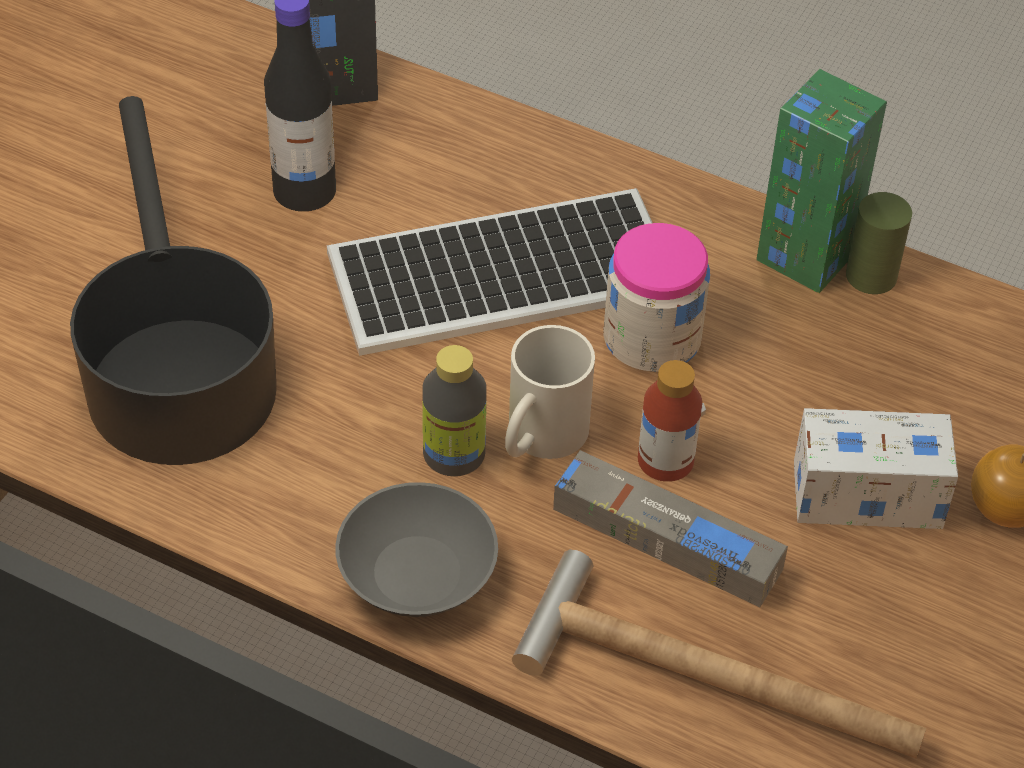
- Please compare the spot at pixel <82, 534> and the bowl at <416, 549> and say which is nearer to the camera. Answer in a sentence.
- The spot at pixel <82, 534> and the bowl at <416, 549> differ in depth, and the closer of them is the bowl at <416, 549>.
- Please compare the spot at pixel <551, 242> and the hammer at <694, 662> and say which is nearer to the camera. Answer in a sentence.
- The spot at pixel <551, 242> and the hammer at <694, 662> differ in depth, and the closer of them is the hammer at <694, 662>.
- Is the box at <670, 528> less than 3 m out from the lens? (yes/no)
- yes
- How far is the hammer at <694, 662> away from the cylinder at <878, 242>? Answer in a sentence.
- Between the hammer at <694, 662> and the cylinder at <878, 242>, the distance is 0.46 m.
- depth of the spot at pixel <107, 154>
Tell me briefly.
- The spot at pixel <107, 154> sits 2.11 m from the camera.
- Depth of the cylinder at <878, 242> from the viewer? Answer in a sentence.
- From the look of it, the cylinder at <878, 242> is 1.96 m from the camera.
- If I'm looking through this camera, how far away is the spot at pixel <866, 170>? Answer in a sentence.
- The spot at pixel <866, 170> lies at roughly 1.95 m from the camera.
